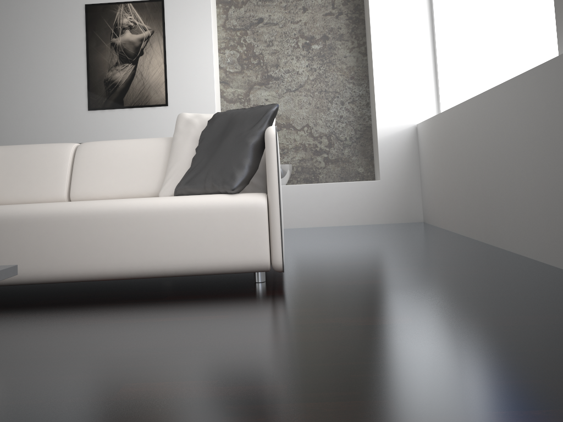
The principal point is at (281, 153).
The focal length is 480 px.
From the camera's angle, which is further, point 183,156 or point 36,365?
point 183,156

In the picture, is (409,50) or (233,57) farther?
(233,57)

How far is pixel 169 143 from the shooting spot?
264 centimetres

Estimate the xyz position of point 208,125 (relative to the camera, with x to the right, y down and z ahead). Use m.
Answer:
(-0.37, -0.14, 2.47)

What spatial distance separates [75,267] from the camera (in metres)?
1.96

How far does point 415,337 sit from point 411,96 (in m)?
3.35

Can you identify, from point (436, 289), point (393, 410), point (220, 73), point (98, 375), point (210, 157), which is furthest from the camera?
point (220, 73)

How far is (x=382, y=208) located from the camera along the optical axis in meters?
4.31

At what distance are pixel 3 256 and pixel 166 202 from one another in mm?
689

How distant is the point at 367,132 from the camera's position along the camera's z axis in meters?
4.63

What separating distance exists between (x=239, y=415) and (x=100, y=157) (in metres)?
1.99

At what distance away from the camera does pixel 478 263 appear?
2227mm

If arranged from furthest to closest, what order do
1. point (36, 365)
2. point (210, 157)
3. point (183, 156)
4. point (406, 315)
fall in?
point (183, 156), point (210, 157), point (406, 315), point (36, 365)

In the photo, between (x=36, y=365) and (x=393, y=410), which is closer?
(x=393, y=410)

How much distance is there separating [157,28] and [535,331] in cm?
403

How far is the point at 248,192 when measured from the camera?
2.40 metres

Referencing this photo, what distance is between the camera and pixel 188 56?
446cm

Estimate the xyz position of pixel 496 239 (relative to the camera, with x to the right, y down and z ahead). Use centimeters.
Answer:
(119, 48, 267)

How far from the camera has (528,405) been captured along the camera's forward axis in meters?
0.87

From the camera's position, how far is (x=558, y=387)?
36.7 inches

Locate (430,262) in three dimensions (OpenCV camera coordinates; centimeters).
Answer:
(71, 52, 230)

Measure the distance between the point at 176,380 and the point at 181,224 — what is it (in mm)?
946

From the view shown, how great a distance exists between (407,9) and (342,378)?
395 centimetres
